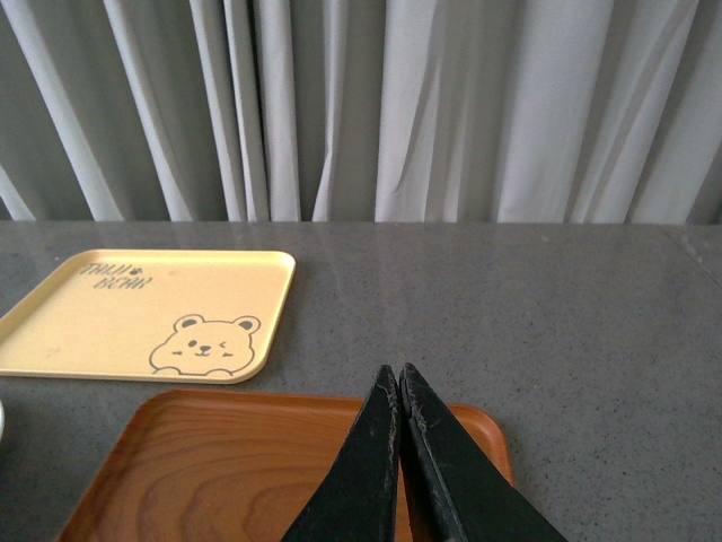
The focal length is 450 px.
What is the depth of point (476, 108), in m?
0.595
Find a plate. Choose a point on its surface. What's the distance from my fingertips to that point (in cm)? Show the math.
Where the fingertips would meet: at (396, 376), depth: about 10.0 cm
Plate: at (129, 315), depth: about 51.1 cm
Forward = object depth - fingertip depth = 51.1 - 10.0 = 41.1 cm
Right of the fingertips: about -27.3 cm
Down from the fingertips: about 2.3 cm
Straight-line distance = sqrt(forward^2 + right^2 + down^2) = sqrt(41.1^2 + (-27.3)^2 + 2.3^2) = 49.4 cm
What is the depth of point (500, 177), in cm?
65.0
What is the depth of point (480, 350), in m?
0.451
